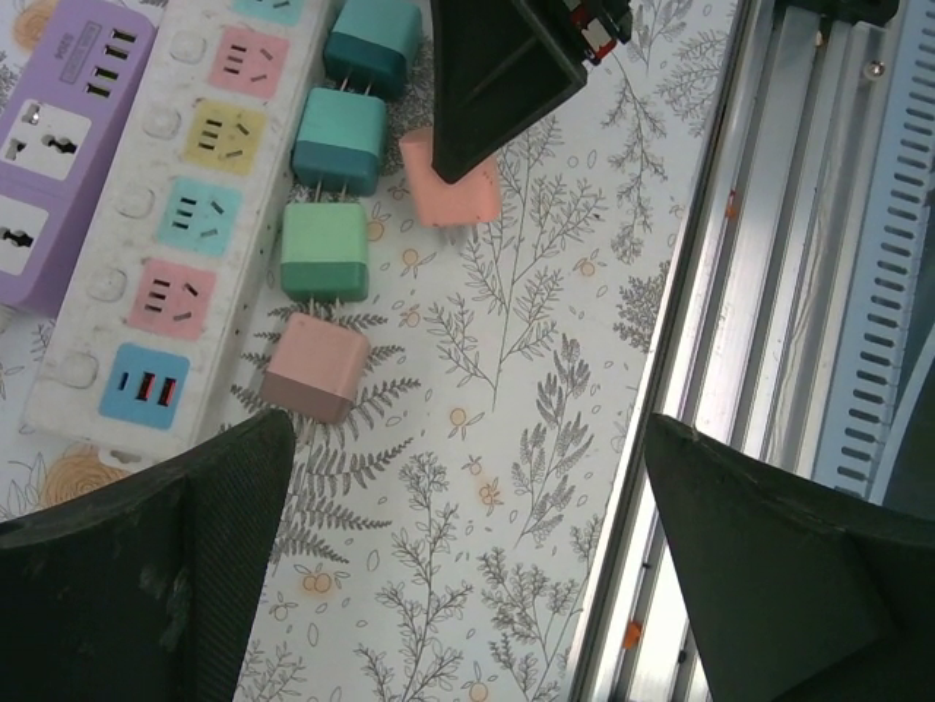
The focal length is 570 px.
where is the shorter purple power strip relative to the camera? answer as x, y, z in cm, using x right, y down, z forward.
Answer:
-19.2, -10.6, 27.4
Identify the pink cube plug and give its position relative to the camera as x, y, z in cm, using the axes x right, y down, z forward.
Answer:
-6.8, 0.7, 27.1
